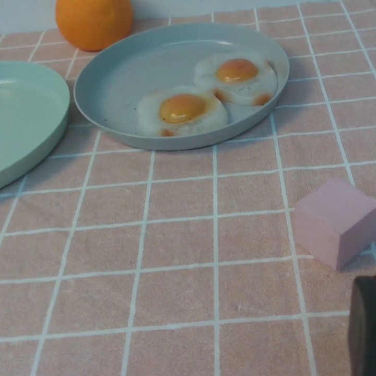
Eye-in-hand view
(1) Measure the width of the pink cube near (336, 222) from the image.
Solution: Approximately 49 mm.
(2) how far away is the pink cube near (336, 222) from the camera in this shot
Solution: Approximately 252 mm.
